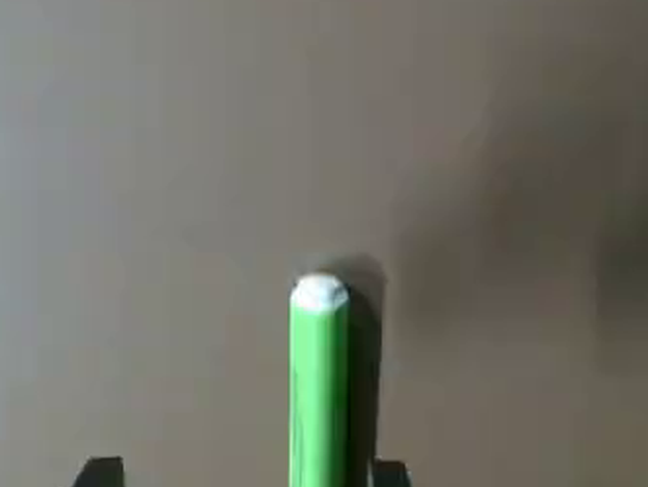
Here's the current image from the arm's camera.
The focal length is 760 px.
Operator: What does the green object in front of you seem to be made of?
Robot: Possibly plastic or painted wood
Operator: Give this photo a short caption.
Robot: Green stick with a white tip
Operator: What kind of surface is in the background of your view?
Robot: A plain greyish-brown surface
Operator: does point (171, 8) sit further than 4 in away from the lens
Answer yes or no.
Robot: yes
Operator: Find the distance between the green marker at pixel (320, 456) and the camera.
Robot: 8 in
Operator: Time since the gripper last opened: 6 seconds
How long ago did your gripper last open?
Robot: 6 seconds
